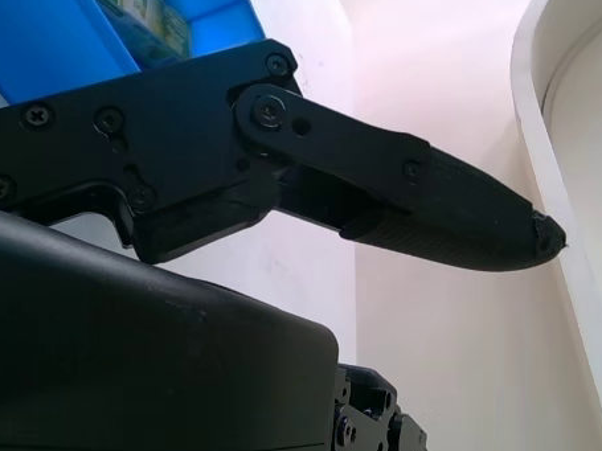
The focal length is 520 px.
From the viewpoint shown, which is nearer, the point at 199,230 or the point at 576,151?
the point at 199,230

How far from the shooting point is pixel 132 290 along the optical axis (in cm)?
6.3

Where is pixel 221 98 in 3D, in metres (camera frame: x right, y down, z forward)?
(-0.013, -0.021, 0.085)

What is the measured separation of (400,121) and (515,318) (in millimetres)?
325

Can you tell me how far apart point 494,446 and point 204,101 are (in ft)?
1.872

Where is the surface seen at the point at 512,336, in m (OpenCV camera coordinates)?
(0.238, 0.124, 0.588)

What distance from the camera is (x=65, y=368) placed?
0.057 meters

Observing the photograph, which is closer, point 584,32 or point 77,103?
point 77,103

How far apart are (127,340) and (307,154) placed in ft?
0.131

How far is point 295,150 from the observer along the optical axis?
84 mm

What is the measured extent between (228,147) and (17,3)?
169 millimetres

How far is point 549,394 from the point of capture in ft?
1.800

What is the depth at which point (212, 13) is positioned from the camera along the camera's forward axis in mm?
325

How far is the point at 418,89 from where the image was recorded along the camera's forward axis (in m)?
0.772

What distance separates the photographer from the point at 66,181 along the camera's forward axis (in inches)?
2.95

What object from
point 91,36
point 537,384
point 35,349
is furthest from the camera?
point 537,384

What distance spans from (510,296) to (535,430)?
0.143 m

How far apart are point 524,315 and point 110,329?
60.6cm

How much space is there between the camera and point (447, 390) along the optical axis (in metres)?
0.591

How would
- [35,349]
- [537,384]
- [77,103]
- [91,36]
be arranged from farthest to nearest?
[537,384], [91,36], [77,103], [35,349]

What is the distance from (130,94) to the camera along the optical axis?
0.080m

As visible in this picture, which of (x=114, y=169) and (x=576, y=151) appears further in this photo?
(x=576, y=151)

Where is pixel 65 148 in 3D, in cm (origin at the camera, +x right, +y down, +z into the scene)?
(-3.4, -1.1, 7.5)
